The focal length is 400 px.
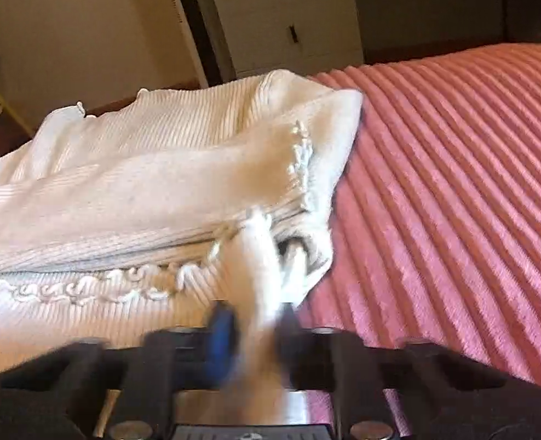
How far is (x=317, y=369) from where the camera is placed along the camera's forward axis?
0.314 ft

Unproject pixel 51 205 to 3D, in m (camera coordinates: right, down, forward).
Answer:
(-0.157, -0.010, 0.269)

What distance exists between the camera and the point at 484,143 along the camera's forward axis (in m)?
0.226

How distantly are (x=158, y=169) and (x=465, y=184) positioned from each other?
0.187 m

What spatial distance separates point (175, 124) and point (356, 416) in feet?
0.992

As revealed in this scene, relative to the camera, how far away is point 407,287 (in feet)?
0.554

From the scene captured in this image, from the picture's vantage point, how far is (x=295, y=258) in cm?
19.0

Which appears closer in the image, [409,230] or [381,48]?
[409,230]

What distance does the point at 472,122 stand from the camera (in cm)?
24.5

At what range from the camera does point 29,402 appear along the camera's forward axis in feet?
0.186

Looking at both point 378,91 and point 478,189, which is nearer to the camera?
point 478,189

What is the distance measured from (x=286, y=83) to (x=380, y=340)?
0.227 m

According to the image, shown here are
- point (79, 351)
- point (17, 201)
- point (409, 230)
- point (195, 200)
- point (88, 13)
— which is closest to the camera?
point (79, 351)

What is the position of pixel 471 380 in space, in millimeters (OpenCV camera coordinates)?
(40, 32, 71)

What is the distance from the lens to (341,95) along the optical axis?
10.55 inches

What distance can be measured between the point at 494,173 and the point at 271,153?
0.432ft

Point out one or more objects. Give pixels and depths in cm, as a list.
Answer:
- cream ribbed knit garment (115, 196): 25.4 cm
- grey drawer cabinet (285, 16): 116.0 cm
- pink ribbed bedspread (520, 186): 19.3 cm

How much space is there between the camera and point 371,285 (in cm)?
17.6
